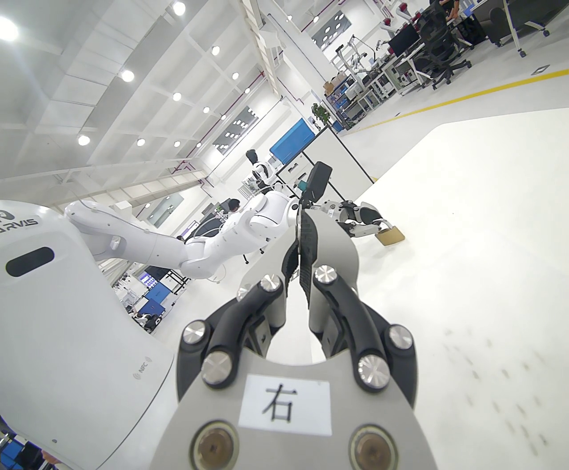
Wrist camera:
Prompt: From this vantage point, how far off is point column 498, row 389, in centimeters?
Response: 16.5 cm

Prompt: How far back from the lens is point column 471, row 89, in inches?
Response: 94.0 in

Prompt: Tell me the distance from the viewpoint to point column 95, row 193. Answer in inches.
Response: 171.0 in

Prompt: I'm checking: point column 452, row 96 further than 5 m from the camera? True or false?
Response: false

